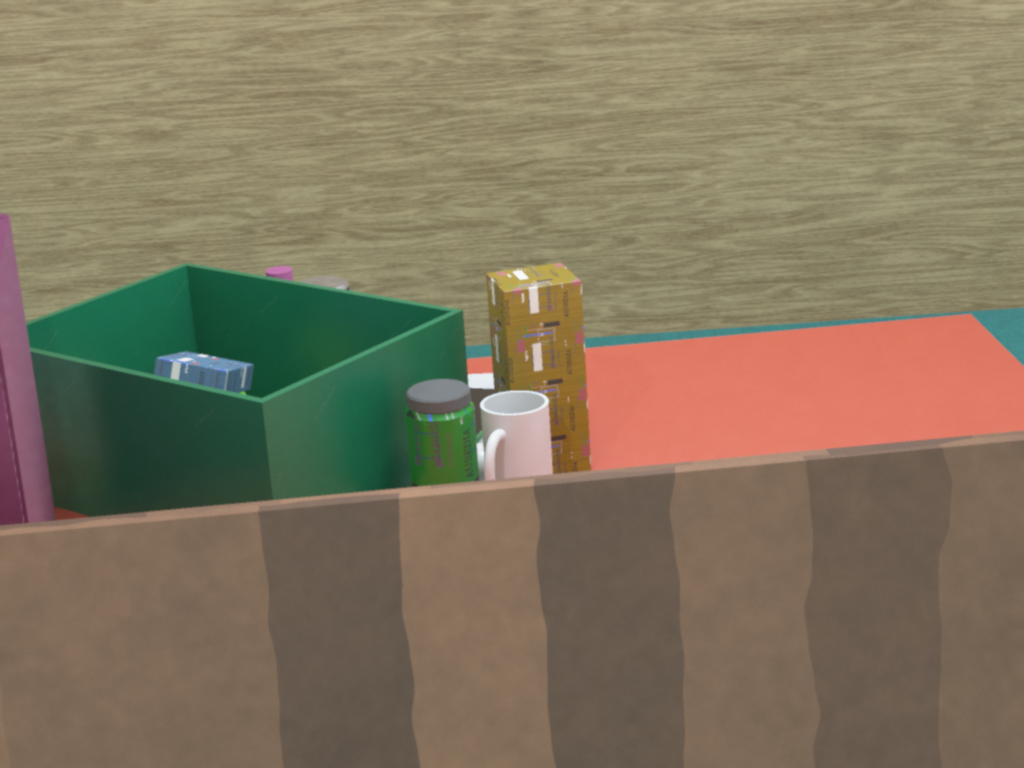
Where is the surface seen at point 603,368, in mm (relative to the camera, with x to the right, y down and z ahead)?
(108, -18, 2375)

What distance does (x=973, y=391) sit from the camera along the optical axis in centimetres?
222.7

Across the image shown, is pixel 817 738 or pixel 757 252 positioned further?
pixel 757 252

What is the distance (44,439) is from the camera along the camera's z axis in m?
2.051

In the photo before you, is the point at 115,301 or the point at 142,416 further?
the point at 115,301

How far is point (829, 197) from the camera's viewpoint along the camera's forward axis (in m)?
4.626

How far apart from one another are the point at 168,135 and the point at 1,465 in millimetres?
2948

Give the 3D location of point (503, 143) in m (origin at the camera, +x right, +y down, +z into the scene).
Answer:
(-0.019, -0.546, 4.561)

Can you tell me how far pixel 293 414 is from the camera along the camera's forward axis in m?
1.873

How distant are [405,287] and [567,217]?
41.0 centimetres

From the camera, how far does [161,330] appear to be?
2262 millimetres

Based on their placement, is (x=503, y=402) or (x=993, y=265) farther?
(x=993, y=265)

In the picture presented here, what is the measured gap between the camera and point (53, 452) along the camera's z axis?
6.722 feet

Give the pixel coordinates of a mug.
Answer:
[516, 435]

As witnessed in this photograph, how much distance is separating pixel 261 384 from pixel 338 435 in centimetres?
35.7

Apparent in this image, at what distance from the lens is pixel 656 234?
15.237 feet

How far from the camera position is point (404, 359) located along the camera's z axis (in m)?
1.993

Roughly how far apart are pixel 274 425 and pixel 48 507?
25.5cm
